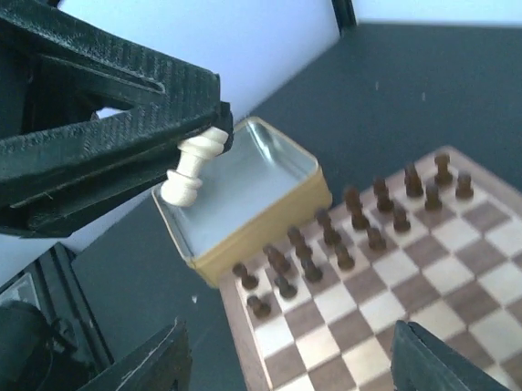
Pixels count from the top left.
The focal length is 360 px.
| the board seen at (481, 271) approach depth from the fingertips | 0.167 metres. |
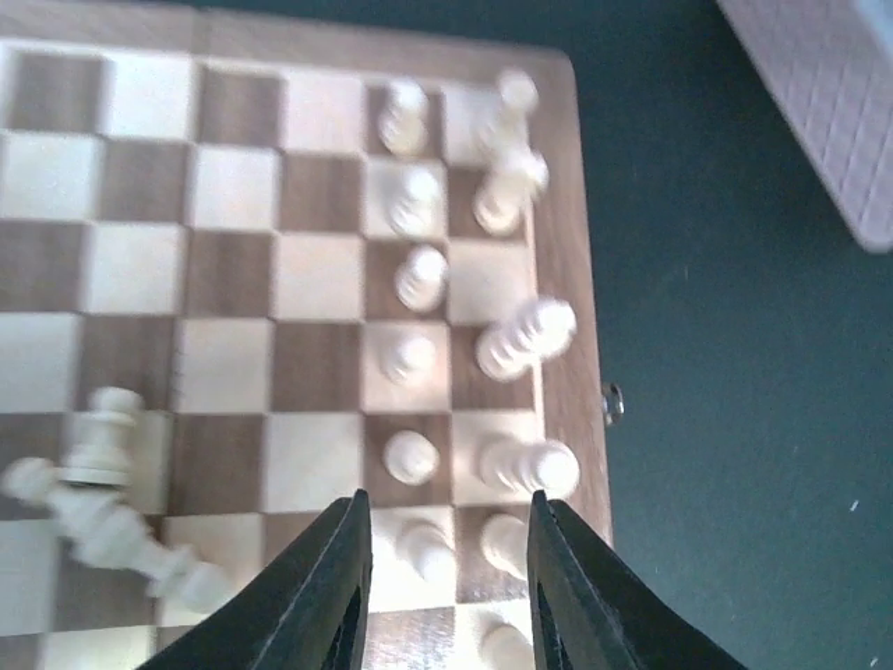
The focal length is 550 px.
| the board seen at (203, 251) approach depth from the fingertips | 0.101 metres. |
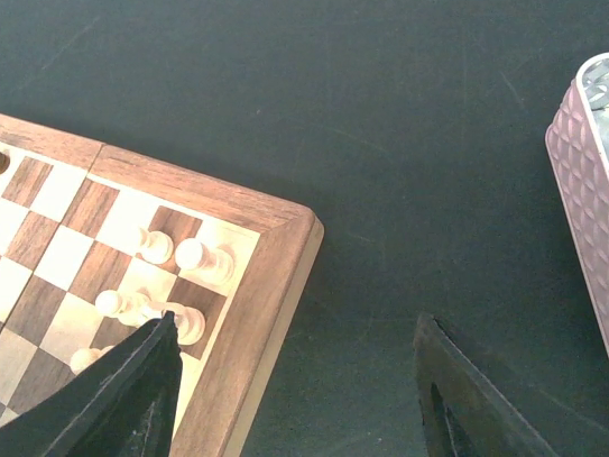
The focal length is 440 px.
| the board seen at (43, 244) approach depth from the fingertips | 0.139 metres. |
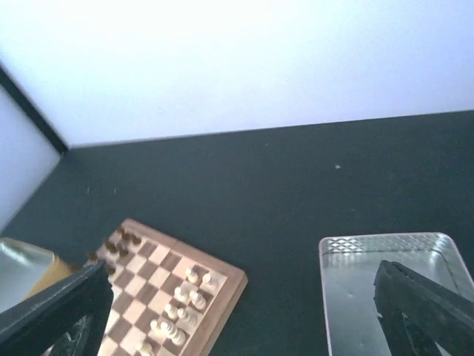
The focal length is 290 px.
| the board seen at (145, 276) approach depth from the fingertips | 0.288 metres. |
